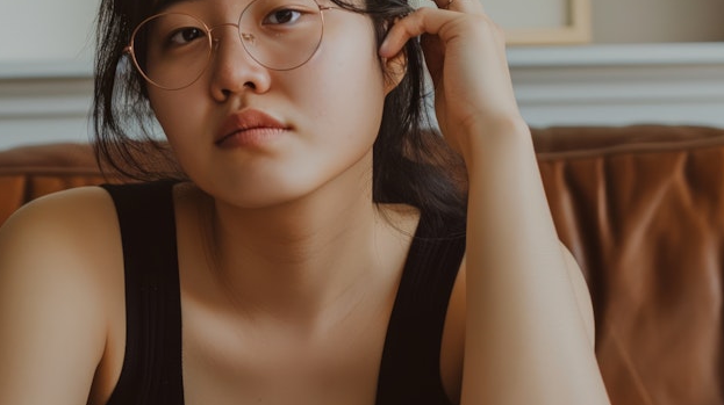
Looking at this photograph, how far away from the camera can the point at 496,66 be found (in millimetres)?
1233

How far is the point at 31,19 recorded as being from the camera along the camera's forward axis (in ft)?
7.06

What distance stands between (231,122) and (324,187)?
0.16 m

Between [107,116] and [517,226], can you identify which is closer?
[517,226]

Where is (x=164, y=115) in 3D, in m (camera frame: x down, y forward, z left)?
(-0.08, 1.15, 0.18)

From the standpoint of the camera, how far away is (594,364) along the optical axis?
1.11m

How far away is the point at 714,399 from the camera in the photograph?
4.92 feet

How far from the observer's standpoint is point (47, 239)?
3.86 ft

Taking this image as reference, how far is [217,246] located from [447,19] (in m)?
0.32

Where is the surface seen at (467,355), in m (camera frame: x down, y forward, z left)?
(0.13, 1.11, -0.09)

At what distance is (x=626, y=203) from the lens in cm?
157

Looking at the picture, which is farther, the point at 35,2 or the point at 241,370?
the point at 35,2

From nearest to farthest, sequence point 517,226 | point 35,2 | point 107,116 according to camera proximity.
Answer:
point 517,226, point 107,116, point 35,2

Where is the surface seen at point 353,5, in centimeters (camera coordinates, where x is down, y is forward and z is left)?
(-18, 117, 1)

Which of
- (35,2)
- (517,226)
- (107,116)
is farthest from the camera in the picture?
(35,2)

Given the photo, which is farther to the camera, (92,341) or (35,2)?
(35,2)

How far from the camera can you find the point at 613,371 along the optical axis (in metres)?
1.50

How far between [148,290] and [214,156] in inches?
7.6

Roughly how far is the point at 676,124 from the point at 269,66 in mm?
896

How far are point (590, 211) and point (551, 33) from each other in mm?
603

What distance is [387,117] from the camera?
4.51 ft

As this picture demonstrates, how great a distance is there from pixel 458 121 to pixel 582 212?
1.37 ft

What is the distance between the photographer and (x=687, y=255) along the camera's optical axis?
5.03ft
